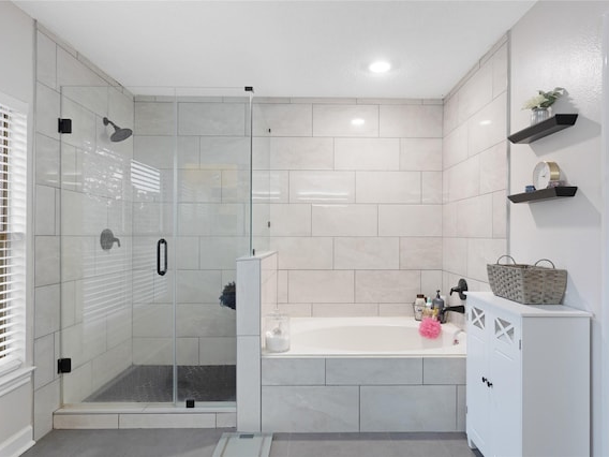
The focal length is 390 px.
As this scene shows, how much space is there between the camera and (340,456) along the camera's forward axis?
2199 mm

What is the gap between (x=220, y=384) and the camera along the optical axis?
254 cm

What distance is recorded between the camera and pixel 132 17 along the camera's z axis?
7.38ft

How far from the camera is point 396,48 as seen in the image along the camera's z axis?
8.36 ft

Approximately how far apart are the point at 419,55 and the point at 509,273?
1.59m

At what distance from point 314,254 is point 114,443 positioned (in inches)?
77.8

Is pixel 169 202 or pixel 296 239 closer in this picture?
pixel 169 202

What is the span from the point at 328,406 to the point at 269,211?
5.52 ft

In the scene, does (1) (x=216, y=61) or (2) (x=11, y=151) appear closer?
(2) (x=11, y=151)

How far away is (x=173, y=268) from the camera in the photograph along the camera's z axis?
253cm

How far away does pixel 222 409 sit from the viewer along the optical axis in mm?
2506

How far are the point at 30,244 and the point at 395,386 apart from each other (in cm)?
234

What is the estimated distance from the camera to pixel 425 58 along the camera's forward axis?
2.69 m

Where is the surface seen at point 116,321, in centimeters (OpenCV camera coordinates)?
(-122, 60, 258)

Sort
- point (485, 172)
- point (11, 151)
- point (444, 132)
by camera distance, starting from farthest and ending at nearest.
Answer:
1. point (444, 132)
2. point (485, 172)
3. point (11, 151)

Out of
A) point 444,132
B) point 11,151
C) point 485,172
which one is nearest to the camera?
point 11,151

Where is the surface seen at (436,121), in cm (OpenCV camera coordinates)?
(119, -96, 351)

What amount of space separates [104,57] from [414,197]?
2649mm

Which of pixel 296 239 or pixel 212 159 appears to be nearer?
pixel 212 159

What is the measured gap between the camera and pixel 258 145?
3000 mm

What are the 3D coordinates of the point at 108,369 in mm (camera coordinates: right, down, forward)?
(-1276, 920, 2595)

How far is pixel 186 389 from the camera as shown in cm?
254

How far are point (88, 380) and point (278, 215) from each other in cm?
186
